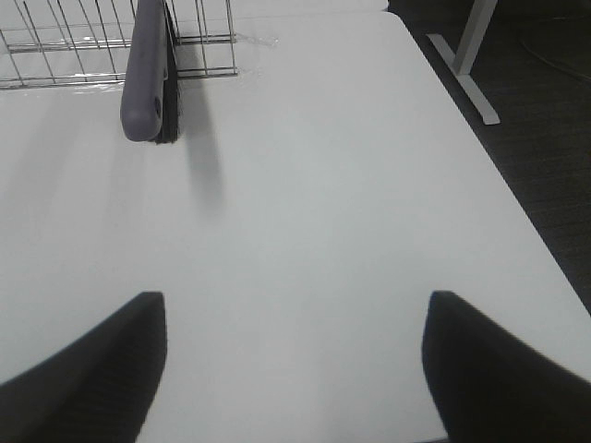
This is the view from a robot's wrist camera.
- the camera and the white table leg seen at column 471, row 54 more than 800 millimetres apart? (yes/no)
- yes
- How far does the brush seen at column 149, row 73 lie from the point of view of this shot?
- about 365 millimetres
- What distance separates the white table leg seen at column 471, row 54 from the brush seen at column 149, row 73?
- about 1612 millimetres
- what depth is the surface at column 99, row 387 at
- about 81 millimetres
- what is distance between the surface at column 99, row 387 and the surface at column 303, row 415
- about 273 millimetres
